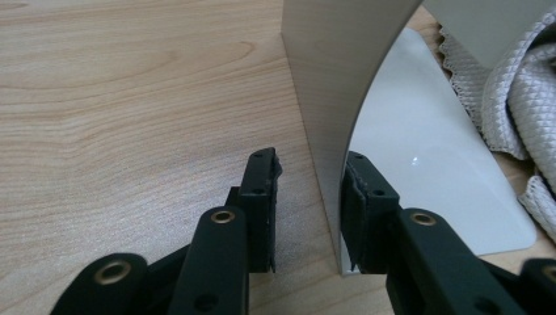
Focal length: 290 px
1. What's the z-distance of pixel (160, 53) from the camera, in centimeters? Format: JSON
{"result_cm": 14.9}
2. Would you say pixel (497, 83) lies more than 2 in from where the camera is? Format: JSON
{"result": true}
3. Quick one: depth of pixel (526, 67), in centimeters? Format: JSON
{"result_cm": 13.0}
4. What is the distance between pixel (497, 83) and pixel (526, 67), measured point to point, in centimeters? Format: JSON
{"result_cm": 1.5}
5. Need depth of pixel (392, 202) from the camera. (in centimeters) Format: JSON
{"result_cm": 6.9}
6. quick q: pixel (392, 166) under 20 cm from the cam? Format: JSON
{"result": true}
